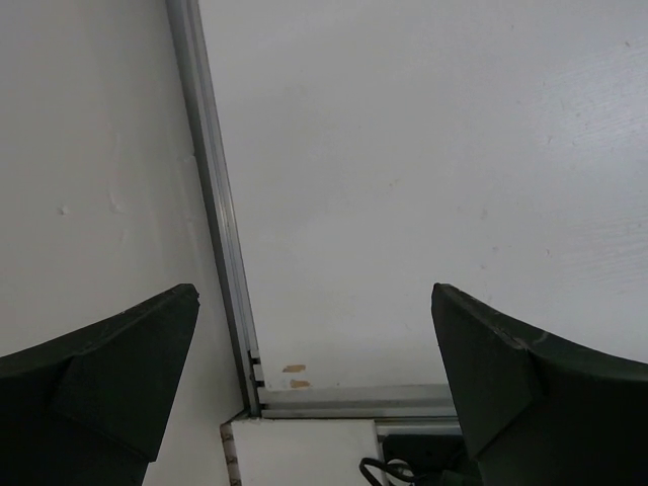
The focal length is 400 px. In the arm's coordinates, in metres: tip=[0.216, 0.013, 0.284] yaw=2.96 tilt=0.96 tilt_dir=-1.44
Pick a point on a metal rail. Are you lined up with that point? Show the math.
Metal rail: at (216, 213)
Spot straight below the gripper: (432, 264)
Offset right in the image ≈ -0.295 m
Offset up in the image ≈ 0.068 m
Image right, in the arm's axes = (cos(yaw), sin(yaw)) = (cos(2.96), sin(2.96)) = (-0.984, 0.181)
Image up, in the arm's axes = (-sin(yaw), cos(yaw)) = (-0.181, -0.984)
Move = offset right × image right + offset up × image up = -0.295 × (-0.984, 0.181) + 0.068 × (-0.181, -0.984) = (0.278, -0.120) m
New position = tip + move = (0.216, 0.013) + (0.278, -0.120) = (0.494, -0.107) m
Distance to move = √(0.278² + (-0.120)²) = 0.303 m
Lined up (within 0.02 m)? 0.303 ≥ 0.02, so no
